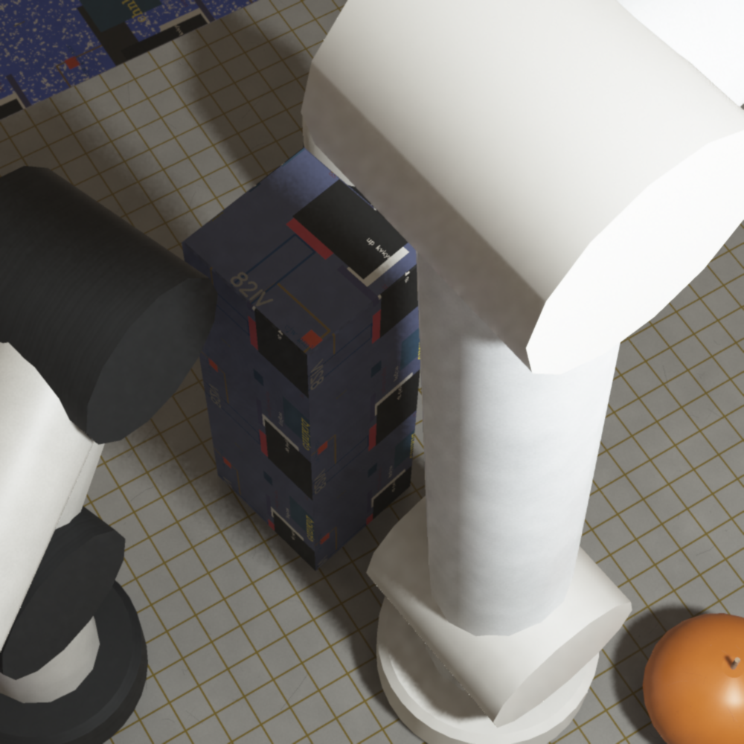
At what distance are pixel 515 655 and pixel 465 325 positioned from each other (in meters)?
0.282

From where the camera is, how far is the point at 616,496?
2.924 ft

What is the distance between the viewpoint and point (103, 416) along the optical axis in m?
0.618

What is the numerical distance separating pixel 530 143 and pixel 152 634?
0.515 meters

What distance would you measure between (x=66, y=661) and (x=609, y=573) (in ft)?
0.915

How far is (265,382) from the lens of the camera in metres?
0.728

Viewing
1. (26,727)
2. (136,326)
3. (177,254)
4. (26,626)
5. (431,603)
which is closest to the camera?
(136,326)

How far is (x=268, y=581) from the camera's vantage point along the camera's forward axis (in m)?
0.866

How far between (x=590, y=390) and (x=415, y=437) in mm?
390

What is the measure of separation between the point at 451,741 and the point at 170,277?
304 mm

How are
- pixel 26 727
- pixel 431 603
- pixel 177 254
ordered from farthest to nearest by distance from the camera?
1. pixel 177 254
2. pixel 26 727
3. pixel 431 603

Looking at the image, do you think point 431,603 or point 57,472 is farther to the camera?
point 431,603

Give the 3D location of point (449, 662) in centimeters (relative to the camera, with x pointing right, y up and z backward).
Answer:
(3.4, -12.7, -74.8)

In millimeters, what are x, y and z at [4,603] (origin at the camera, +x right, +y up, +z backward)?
(-132, -83, -616)

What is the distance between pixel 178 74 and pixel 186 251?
34.8cm

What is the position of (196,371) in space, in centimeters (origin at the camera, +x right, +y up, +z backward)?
(-9.5, 0.0, -92.2)

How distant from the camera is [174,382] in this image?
2.153ft

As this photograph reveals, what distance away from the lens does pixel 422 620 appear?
750mm

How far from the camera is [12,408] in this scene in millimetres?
607

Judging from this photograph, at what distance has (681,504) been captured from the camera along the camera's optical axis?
0.890 m

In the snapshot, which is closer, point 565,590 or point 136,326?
point 136,326

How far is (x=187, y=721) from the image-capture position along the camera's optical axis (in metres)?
0.832

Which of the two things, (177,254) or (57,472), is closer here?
(57,472)
